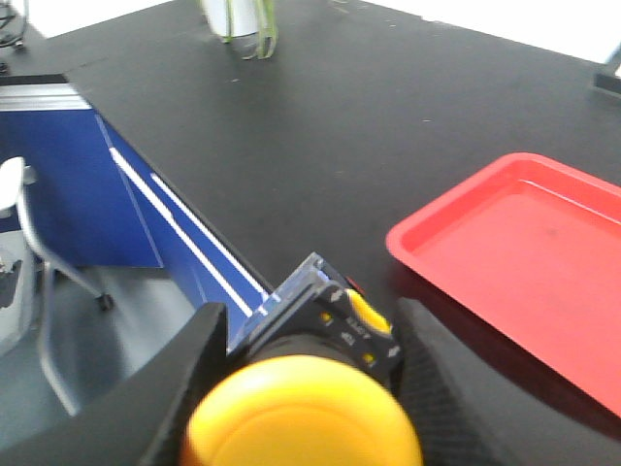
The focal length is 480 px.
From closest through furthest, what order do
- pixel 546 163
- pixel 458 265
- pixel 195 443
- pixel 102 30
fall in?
pixel 195 443
pixel 458 265
pixel 546 163
pixel 102 30

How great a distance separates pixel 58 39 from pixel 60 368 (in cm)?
95.2

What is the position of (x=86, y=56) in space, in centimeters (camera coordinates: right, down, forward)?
(-54.0, -39.6, 117.9)

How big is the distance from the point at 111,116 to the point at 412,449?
958mm

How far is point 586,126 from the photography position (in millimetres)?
727

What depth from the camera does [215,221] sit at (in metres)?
0.652

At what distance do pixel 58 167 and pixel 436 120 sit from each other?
3.465 ft

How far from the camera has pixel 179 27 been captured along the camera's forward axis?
1.261 meters

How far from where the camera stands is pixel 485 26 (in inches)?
40.16

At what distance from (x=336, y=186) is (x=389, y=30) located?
57.7 cm

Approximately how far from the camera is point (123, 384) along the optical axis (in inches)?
3.28

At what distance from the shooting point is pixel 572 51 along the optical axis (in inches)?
35.56

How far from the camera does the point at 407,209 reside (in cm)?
62.6

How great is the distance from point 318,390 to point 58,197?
1.552m

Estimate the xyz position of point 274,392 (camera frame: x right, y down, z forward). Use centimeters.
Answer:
(-0.6, 2.9, 8.3)

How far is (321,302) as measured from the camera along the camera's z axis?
11.0cm

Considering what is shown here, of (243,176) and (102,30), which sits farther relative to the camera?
(102,30)

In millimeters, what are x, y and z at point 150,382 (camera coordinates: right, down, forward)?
(-27, 28, 84)

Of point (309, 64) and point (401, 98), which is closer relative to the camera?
point (401, 98)

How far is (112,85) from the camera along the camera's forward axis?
1.031 m

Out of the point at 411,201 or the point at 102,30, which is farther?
the point at 102,30

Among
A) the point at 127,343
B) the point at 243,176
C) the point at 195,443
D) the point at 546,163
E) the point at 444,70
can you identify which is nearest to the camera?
the point at 195,443

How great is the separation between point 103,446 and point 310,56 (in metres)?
1.040
